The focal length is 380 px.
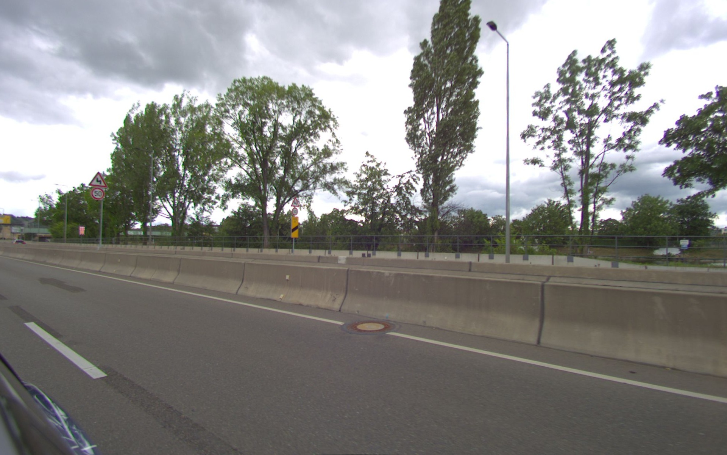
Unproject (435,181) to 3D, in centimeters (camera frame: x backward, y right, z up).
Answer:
(-2571, 529, 297)

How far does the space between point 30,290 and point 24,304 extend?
2942 millimetres

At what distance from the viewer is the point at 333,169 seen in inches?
1394

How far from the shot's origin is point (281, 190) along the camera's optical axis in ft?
120

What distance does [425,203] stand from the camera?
26891 mm

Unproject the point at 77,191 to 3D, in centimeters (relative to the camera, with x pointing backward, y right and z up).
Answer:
(-7827, -5814, 706)

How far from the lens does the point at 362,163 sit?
32.5 metres

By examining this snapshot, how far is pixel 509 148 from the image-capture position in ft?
61.6

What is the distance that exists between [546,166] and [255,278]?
22.4m

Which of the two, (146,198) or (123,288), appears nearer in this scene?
(123,288)

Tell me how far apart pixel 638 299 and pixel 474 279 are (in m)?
1.97

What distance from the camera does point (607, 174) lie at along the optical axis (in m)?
22.1

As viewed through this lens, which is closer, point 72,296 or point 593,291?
point 593,291

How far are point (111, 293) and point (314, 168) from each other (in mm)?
24563

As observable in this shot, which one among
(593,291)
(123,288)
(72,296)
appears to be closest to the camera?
(593,291)

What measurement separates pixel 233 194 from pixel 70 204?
5669 cm

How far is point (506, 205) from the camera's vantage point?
18534mm

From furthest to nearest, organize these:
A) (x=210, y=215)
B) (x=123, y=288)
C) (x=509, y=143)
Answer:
(x=210, y=215), (x=509, y=143), (x=123, y=288)

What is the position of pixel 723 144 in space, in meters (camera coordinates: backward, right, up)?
(-18.22, 17.60, 3.83)

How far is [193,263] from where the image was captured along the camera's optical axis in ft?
37.0

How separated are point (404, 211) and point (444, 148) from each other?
8.08 m

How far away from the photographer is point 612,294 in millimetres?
4536

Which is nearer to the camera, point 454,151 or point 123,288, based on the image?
point 123,288
